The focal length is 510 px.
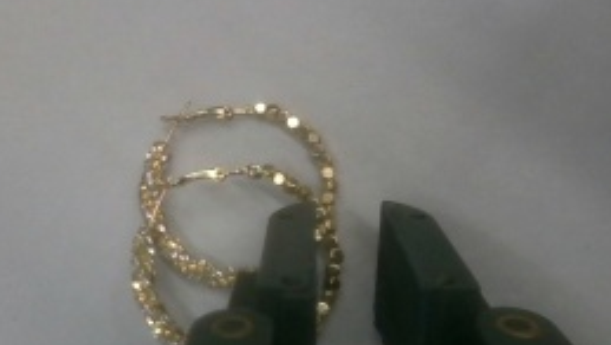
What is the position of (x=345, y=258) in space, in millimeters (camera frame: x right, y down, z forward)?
(9, 20, 116)

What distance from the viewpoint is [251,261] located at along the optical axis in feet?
0.378

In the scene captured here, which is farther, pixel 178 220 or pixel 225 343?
pixel 178 220

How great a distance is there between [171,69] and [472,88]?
7.5 cm

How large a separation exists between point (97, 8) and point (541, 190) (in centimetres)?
11.9

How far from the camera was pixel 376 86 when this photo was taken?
128 millimetres

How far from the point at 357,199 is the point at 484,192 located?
30mm

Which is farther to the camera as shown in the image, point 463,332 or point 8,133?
point 8,133

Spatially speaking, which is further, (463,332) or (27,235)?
(27,235)

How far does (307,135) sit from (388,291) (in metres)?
0.050

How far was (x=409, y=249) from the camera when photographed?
79 millimetres

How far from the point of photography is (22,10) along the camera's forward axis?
13.4 centimetres

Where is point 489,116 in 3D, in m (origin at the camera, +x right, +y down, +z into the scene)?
(0.045, -0.013, 0.126)

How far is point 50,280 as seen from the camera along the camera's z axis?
0.114 meters

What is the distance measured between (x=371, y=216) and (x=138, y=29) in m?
0.075

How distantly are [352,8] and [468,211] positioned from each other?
5.9 cm

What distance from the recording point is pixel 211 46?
5.14 inches

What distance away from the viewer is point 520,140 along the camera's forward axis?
124 millimetres

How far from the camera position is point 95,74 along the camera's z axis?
0.128 m

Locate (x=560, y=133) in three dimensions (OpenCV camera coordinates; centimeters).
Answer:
(6.2, -0.9, 12.5)

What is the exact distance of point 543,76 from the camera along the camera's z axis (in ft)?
0.423
